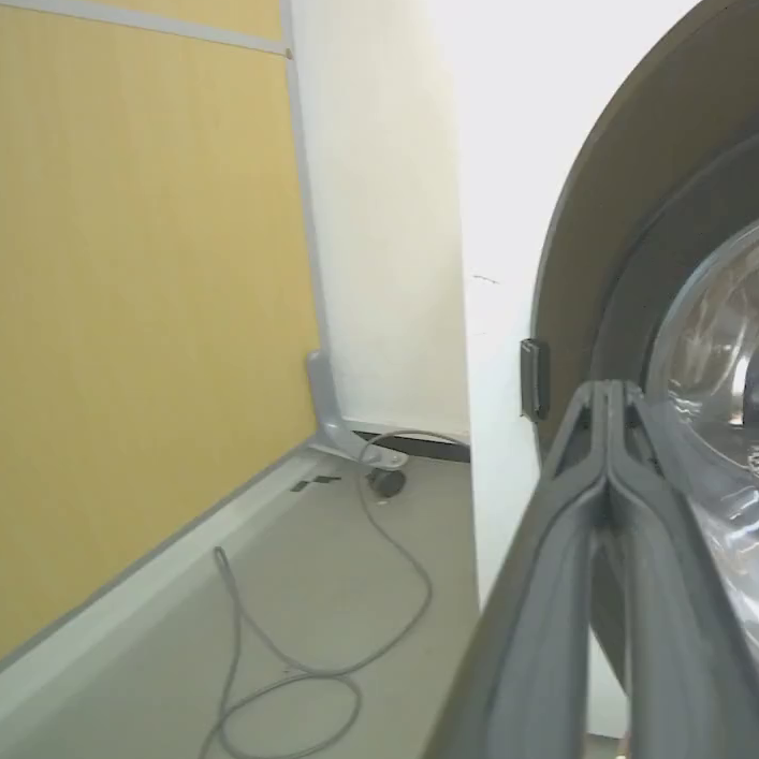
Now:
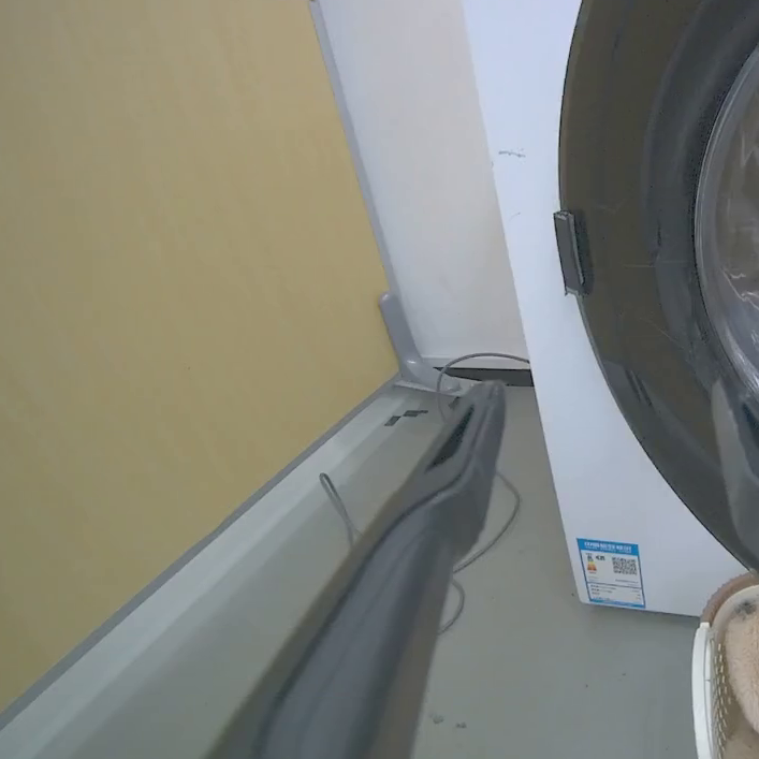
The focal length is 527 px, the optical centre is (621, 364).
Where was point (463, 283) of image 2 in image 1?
[399, 351]
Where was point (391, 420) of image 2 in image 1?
[298, 485]
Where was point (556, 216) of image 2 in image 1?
[522, 344]
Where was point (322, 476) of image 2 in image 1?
[216, 548]
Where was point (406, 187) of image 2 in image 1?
[355, 250]
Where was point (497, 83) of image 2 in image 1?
[482, 216]
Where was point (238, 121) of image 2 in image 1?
[190, 168]
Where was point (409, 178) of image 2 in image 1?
[360, 242]
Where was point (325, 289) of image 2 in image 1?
[251, 344]
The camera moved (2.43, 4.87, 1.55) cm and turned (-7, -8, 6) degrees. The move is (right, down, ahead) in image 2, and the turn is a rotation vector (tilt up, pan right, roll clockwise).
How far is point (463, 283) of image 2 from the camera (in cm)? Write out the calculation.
In image 1: (399, 351)
Lens distortion: small
Corrected for the turn = (399, 351) rotated by (7, 8, -6) degrees = (477, 307)
Disparity in y = 307 - 283 = 24 px
Pixels from centre = 307 - 364 = -57 px
Depth = (focal length · move down - pixels from centre · move ahead) / disparity = (527 · 4.87 - (-57) · 1.55) / 24 = (2566.49 - (-88.35)) / 24 = 2654.84 / 24 = 110.6 cm
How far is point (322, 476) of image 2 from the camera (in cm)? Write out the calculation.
In image 1: (216, 548)
Lens distortion: too large to triangulate
Estimated depth ≈ 94.0 cm
